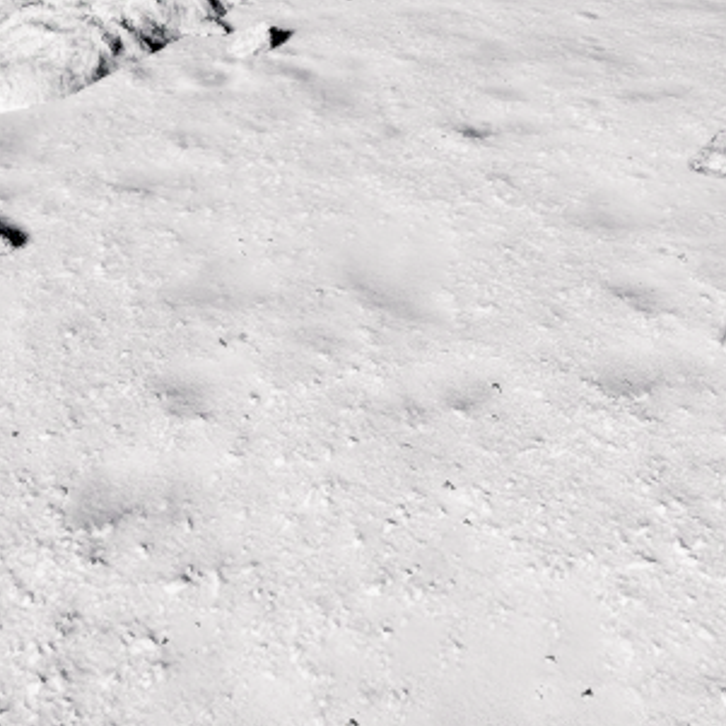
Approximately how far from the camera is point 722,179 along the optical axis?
27.2 ft

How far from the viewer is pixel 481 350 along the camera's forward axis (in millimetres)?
6775

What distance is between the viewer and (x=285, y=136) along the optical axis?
9458 mm

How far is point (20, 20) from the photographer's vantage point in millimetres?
11317

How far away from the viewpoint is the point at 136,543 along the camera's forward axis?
19.0ft

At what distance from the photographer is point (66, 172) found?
9110mm

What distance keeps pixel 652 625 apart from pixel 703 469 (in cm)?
131

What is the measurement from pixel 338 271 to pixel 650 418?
10.5 ft

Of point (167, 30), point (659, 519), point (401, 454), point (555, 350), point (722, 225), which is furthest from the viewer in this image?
point (167, 30)

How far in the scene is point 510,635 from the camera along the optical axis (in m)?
5.19

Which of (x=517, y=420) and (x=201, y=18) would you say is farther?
(x=201, y=18)

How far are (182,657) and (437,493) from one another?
1962mm

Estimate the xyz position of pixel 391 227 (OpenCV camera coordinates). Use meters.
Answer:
(0.32, -1.46, 8.04)

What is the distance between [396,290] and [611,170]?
3211 mm

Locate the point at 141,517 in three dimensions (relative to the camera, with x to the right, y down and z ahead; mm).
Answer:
(-1556, 1038, 5931)

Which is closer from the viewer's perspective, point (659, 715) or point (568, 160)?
point (659, 715)

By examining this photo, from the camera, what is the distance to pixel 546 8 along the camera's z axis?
12166mm

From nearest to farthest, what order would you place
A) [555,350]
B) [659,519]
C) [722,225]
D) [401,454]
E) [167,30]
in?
[659,519]
[401,454]
[555,350]
[722,225]
[167,30]

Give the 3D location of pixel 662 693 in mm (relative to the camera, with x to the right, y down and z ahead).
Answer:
(1809, 1924, 4892)

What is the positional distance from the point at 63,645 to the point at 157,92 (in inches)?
297

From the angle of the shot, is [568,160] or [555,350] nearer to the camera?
[555,350]

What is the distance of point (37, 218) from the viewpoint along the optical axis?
27.9 ft

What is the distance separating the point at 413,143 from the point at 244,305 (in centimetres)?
328
